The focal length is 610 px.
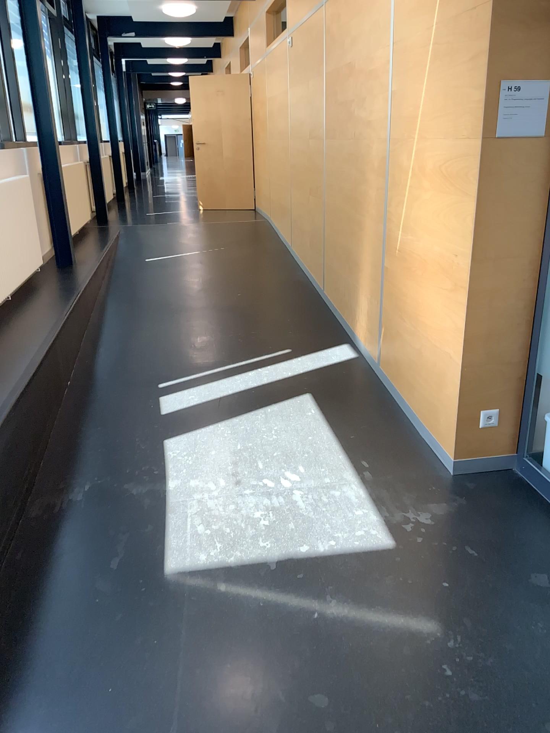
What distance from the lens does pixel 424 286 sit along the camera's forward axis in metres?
3.21

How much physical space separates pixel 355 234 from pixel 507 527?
2.37m

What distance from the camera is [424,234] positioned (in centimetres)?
314

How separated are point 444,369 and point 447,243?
0.60 meters

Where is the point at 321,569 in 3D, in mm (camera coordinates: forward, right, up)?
(2359, 182, -817)

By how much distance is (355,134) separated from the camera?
4.19 metres

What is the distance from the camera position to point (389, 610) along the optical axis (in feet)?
7.07

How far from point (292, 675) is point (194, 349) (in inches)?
113

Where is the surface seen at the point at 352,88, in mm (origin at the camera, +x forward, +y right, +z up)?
(4184, 538, 1849)

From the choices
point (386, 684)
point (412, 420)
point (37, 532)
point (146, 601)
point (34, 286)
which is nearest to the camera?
point (386, 684)

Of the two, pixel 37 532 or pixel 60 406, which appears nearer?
pixel 37 532

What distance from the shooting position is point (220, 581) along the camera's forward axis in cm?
231

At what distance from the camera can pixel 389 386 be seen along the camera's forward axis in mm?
3879

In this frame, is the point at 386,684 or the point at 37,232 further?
the point at 37,232

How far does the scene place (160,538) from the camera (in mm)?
2580

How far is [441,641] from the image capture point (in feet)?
6.61

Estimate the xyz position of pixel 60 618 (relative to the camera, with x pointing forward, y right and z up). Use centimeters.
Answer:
(215, -75, -92)

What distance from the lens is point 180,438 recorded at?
3379 mm

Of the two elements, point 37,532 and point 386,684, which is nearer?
point 386,684

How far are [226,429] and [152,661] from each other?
1.61m

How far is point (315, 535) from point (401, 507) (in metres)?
0.44

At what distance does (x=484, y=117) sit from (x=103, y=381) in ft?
9.04

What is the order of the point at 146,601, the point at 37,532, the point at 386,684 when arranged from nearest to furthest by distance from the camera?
the point at 386,684
the point at 146,601
the point at 37,532
